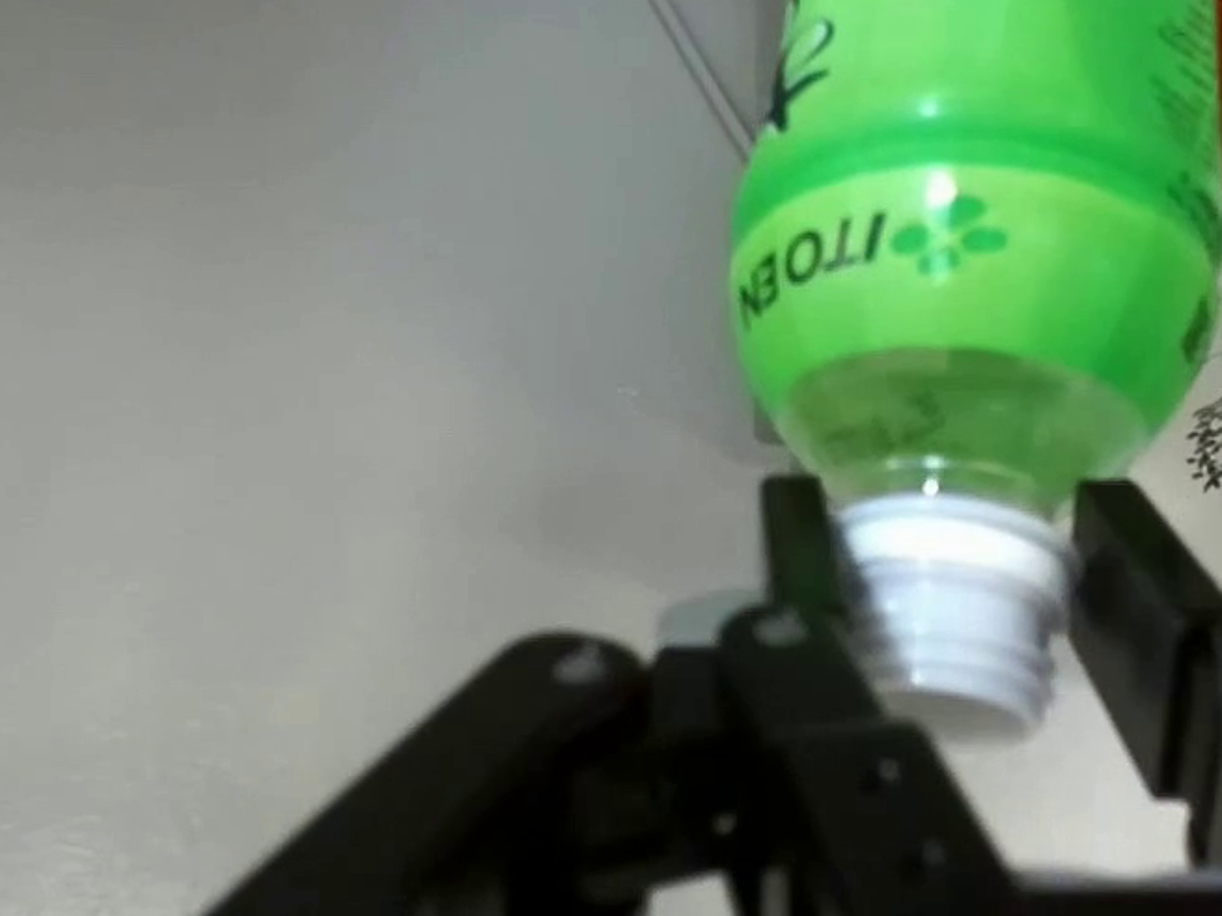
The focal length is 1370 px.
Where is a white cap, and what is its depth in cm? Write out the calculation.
Pixel: (948, 588)
Edge pixels: (952, 495), (952, 735)
Size in pixels = 735 − 495 = 240 px
Physical size ≈ 2.7 cm
Distance = focal length × physical size ÷ size in pixels = 1370 × 2.7 ÷ 240 = 15.4 cm
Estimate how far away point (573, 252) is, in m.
0.729
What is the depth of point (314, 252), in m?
0.716
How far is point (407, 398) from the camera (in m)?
0.698
